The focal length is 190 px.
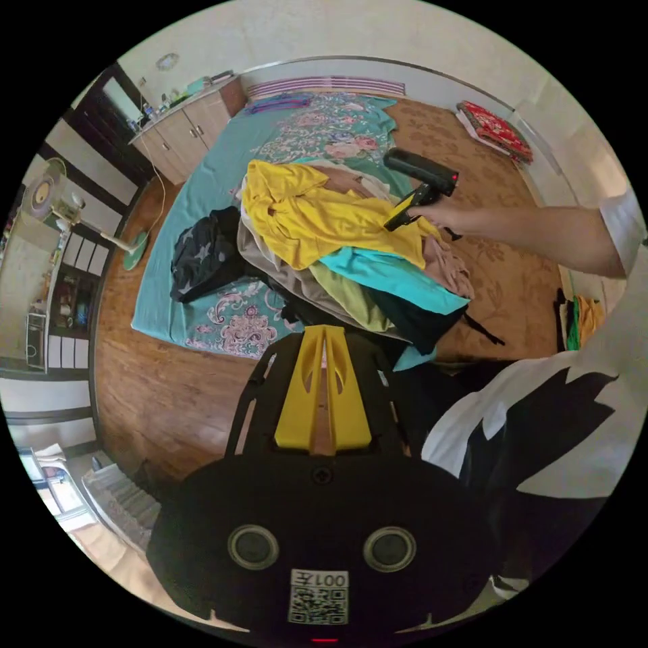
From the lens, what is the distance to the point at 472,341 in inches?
27.23

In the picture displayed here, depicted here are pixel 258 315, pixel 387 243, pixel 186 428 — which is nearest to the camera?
pixel 387 243

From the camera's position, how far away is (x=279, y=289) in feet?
2.319

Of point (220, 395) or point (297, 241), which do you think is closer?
point (297, 241)

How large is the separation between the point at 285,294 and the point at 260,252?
188mm

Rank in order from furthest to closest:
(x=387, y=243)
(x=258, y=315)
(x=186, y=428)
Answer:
(x=186, y=428) → (x=258, y=315) → (x=387, y=243)

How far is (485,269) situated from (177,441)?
2.906 meters

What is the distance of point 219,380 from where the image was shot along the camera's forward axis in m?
1.480

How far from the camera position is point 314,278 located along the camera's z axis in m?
0.652

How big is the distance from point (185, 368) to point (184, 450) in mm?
916

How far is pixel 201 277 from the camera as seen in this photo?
659 mm

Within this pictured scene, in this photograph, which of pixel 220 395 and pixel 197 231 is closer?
pixel 197 231

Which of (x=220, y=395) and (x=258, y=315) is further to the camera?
(x=220, y=395)

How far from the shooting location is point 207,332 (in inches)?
28.91

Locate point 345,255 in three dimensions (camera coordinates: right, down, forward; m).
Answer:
(0.052, -0.228, 0.555)

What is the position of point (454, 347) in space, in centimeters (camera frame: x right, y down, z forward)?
(52.6, 7.0, 69.0)

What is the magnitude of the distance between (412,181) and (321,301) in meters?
0.921

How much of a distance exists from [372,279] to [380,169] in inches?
32.42

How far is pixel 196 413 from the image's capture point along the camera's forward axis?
1456 millimetres

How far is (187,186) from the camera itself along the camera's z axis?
2.931 feet

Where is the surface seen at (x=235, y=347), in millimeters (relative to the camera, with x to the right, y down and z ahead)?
(-374, 71, 722)

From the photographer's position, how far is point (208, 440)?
4.686ft

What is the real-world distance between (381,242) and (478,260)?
0.667 meters
